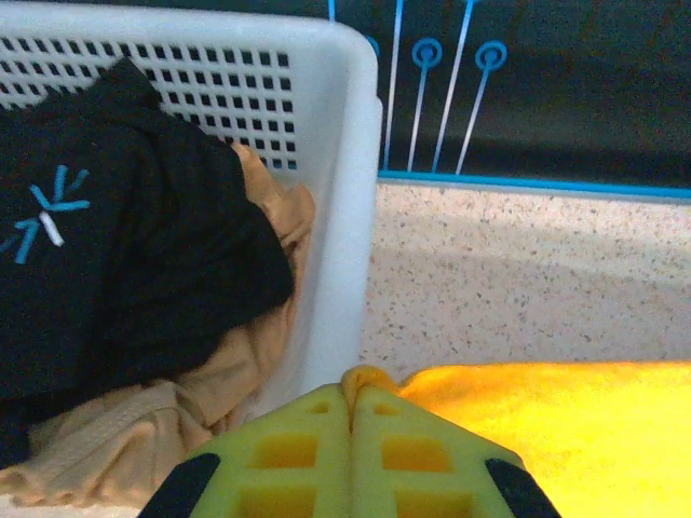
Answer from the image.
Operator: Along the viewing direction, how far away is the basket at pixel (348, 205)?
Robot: 163 mm
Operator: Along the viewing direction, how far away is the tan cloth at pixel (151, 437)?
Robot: 162 mm
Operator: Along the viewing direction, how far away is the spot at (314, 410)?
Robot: 80 mm
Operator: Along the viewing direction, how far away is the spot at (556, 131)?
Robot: 281 mm
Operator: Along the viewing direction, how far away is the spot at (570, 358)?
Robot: 237 mm
